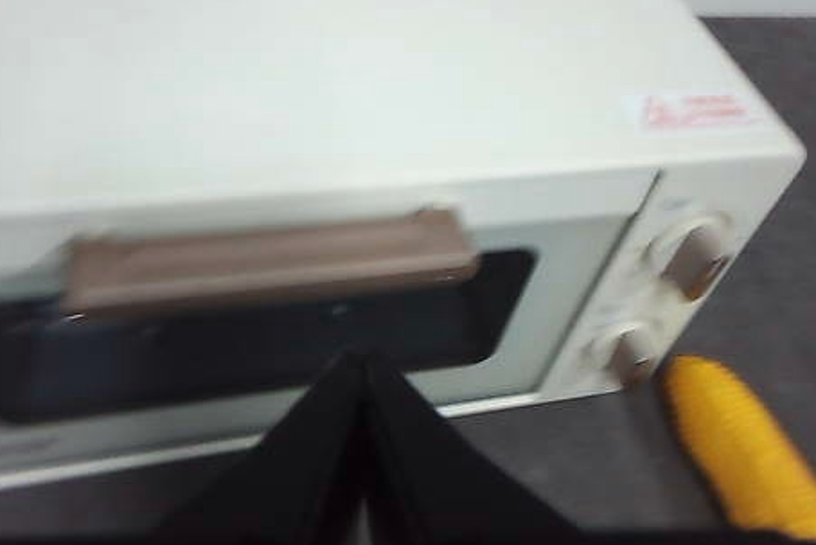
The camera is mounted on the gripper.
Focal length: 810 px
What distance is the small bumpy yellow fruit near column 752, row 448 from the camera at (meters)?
0.427 meters
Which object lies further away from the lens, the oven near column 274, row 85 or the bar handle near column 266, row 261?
the oven
